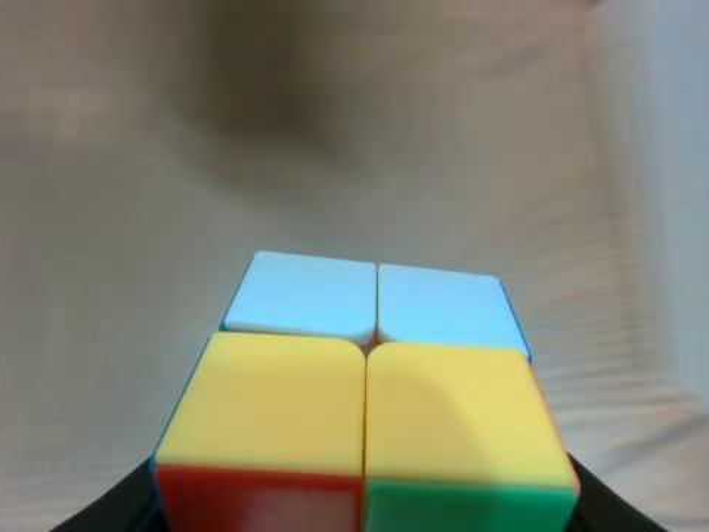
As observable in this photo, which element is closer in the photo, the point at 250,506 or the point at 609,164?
the point at 250,506

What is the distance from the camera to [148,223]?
0.217 m

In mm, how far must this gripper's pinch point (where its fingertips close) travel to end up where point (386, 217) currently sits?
146

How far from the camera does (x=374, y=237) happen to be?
229 mm

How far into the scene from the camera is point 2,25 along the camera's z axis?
20.1 centimetres

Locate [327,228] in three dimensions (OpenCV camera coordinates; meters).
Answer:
(-0.013, -0.018, 0.226)

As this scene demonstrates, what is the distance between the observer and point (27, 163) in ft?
0.685

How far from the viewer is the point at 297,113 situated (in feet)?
0.716

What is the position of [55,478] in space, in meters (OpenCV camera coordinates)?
(-0.144, 0.102, 0.227)

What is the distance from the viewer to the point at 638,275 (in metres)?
0.246

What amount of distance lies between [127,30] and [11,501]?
226 millimetres

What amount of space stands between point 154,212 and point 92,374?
8.2 cm

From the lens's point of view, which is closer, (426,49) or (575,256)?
(426,49)

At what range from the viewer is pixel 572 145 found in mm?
234

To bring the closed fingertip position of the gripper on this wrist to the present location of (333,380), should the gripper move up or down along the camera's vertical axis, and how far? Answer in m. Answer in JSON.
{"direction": "up", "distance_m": 0.018}

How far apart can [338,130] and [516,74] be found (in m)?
0.089

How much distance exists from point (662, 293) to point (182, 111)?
254 millimetres

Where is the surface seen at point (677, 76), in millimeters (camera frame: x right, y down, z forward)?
(159, -94, 235)

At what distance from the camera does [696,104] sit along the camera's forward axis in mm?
238

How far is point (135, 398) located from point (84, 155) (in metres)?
0.114

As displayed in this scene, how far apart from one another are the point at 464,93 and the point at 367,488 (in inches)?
8.14

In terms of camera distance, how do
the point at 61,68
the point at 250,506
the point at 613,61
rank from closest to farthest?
the point at 250,506 → the point at 61,68 → the point at 613,61

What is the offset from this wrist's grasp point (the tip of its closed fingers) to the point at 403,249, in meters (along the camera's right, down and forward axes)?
(0.025, -0.042, 0.136)

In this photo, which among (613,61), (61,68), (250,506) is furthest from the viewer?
(613,61)

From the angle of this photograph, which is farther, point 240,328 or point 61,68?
point 61,68

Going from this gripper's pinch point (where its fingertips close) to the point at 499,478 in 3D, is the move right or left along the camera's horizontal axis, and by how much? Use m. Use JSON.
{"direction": "right", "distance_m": 0.018}

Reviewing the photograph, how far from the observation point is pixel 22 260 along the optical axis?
0.701 feet
